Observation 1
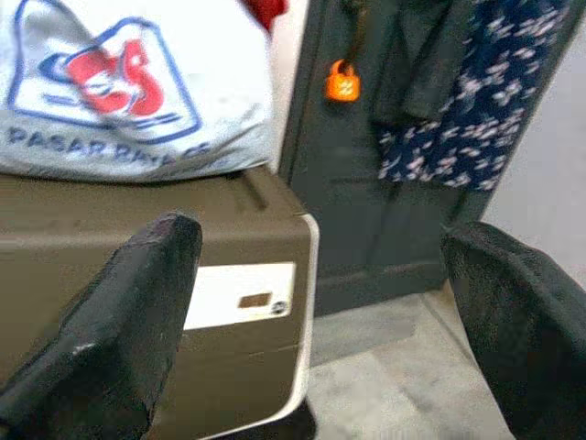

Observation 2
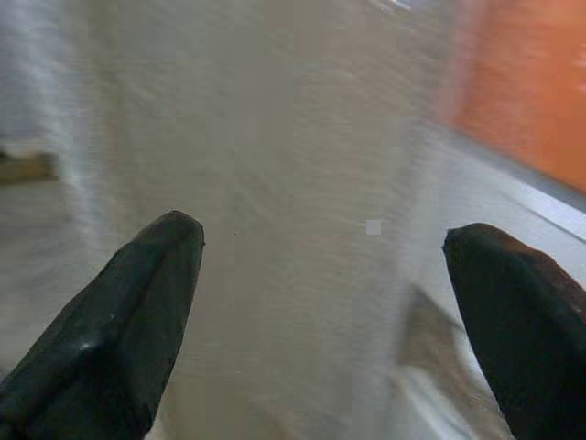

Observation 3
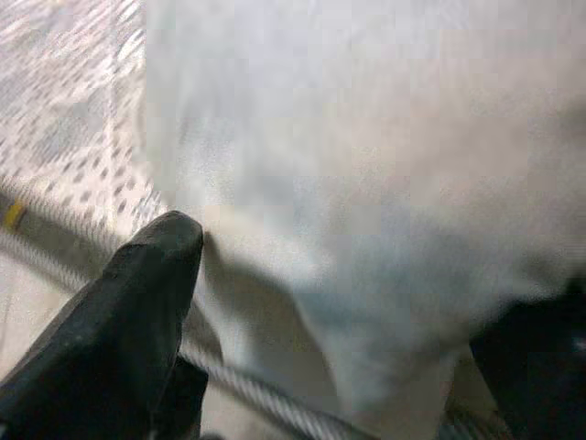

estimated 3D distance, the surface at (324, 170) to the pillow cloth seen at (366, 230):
0.5 inches.
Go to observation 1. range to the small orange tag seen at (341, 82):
31.5 inches.
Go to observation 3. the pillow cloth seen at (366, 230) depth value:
2.4 inches.
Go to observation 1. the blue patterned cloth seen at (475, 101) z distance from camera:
37.6 inches.
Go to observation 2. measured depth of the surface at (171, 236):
3.2 inches.
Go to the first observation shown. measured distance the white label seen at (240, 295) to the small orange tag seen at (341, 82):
24.4 inches.
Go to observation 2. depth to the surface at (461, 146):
10.8 inches.
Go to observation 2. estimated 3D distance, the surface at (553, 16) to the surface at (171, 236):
9.5 inches.
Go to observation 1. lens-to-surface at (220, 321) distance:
12.5 inches.
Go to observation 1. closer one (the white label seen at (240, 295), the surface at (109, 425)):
The surface at (109, 425).
